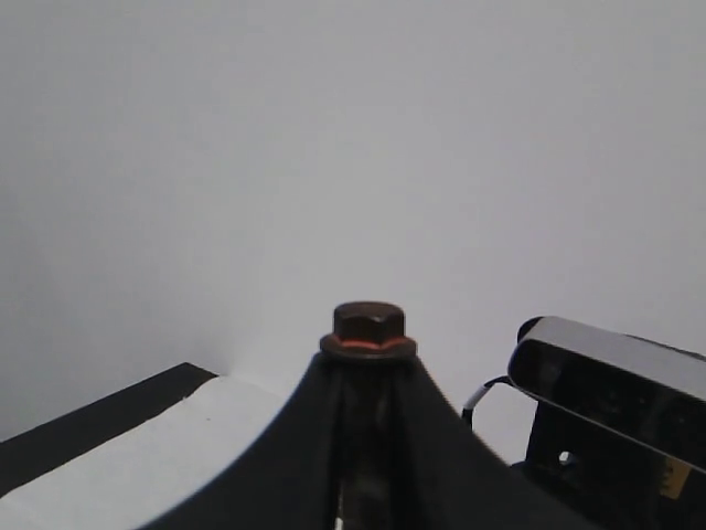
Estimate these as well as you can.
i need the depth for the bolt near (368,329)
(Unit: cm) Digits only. 11
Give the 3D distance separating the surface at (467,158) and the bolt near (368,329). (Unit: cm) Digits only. 53
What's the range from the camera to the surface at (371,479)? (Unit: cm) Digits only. 10
